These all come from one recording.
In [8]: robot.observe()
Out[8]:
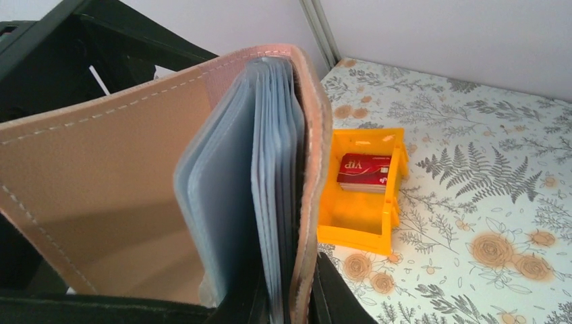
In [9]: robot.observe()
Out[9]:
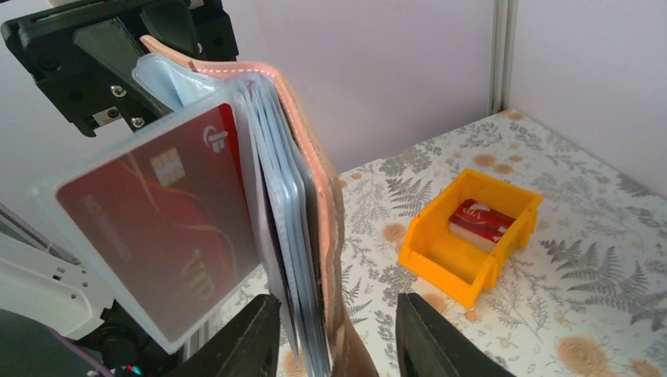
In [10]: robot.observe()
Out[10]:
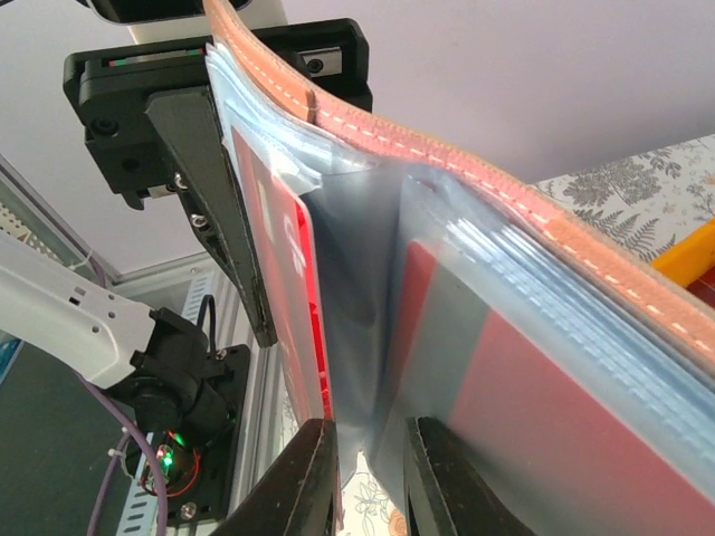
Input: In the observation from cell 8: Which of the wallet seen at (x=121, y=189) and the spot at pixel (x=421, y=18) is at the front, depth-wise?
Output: The nearer one is the wallet seen at (x=121, y=189).
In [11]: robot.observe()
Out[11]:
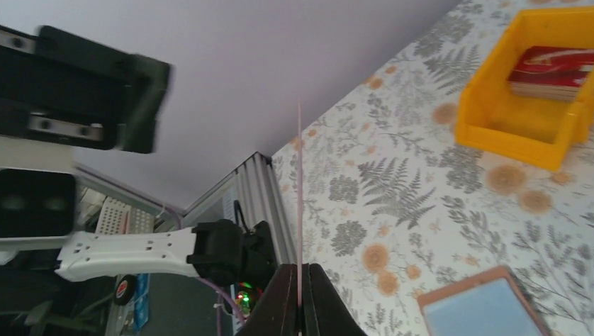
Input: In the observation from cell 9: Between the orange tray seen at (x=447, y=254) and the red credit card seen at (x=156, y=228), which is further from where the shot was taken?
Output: The orange tray is the more distant one.
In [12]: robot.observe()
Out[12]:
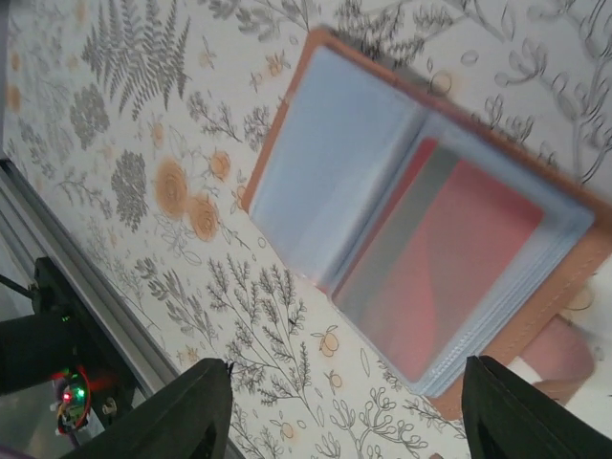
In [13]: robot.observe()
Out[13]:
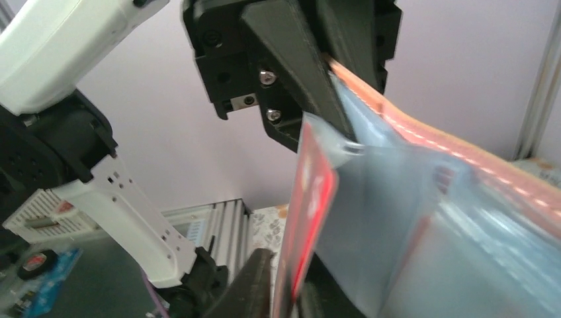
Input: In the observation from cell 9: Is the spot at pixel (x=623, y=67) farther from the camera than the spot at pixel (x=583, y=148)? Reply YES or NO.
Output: NO
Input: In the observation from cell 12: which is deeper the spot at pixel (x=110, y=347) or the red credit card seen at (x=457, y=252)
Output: Farther: the spot at pixel (x=110, y=347)
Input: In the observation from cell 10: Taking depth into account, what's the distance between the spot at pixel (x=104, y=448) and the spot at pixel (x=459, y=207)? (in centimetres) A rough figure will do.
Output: They're about 60 centimetres apart.
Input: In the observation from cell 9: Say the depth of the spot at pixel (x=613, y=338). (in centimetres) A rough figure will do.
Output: I'd estimate 38 centimetres.
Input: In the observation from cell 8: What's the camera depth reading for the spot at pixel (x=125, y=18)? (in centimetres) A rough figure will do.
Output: 12 centimetres, roughly.
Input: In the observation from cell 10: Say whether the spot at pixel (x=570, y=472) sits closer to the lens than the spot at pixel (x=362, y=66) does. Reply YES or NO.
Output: YES
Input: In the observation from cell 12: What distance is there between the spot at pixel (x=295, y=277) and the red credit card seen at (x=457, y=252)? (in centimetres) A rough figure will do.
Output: Looks like 10 centimetres.
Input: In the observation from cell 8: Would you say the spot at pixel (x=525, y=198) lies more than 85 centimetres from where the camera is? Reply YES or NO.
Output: NO
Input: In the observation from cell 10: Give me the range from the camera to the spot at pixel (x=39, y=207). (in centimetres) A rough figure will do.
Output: Roughly 68 centimetres.
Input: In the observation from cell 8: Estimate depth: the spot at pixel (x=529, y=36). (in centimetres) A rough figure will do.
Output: Roughly 40 centimetres.
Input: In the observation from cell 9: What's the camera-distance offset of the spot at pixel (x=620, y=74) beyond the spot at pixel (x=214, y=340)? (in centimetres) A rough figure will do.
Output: Looks like 43 centimetres.
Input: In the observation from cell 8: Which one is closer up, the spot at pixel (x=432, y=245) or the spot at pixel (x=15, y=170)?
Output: The spot at pixel (x=15, y=170) is nearer the lens.
